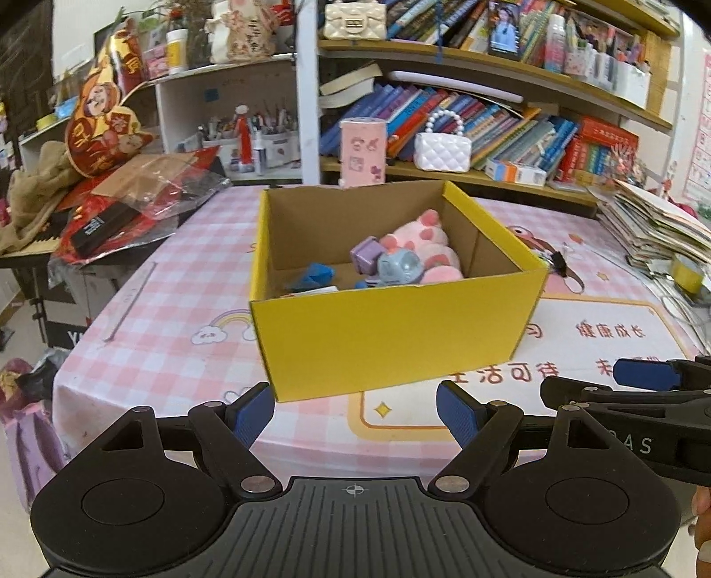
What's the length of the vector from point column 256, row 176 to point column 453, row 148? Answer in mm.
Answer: 485 millimetres.
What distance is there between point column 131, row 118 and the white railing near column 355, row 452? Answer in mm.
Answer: The camera can't see the white railing from here.
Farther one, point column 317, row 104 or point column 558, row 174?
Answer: Point column 558, row 174.
